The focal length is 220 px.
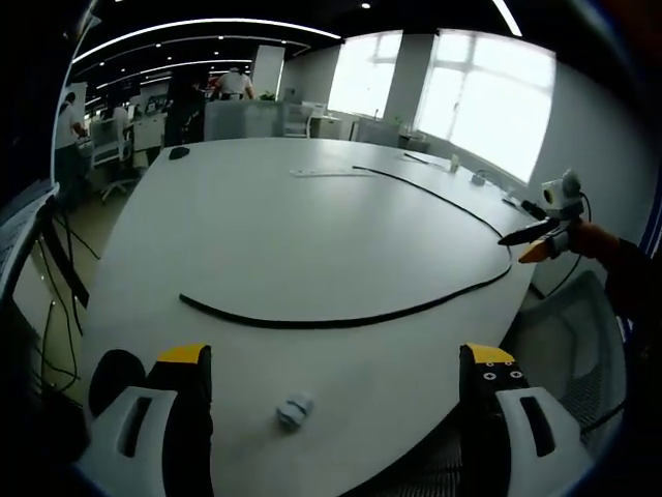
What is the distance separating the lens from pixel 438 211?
0.58m

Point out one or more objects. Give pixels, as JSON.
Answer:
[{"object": "small pale cable gland", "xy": [296, 412]}]

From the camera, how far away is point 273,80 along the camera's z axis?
456.3cm

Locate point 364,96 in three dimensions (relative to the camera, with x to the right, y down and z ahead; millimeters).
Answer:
(553, -2864, 3309)

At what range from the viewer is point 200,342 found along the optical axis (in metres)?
0.18

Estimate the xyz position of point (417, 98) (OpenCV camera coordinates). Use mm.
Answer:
(1230, -2263, 2510)

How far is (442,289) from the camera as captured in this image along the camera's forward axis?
0.31 metres

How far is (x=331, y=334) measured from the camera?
0.726 feet

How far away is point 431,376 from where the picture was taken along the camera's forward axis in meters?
0.19

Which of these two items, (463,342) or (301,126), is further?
(301,126)

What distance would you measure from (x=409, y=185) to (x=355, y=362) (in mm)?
669

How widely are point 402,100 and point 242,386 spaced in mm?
3748

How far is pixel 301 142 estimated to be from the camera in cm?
101.3

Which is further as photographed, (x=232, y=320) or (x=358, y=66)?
(x=358, y=66)

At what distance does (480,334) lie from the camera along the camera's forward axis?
244 millimetres

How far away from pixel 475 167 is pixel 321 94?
3.97 m

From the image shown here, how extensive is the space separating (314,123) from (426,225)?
11.735 ft

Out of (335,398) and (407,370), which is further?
(407,370)
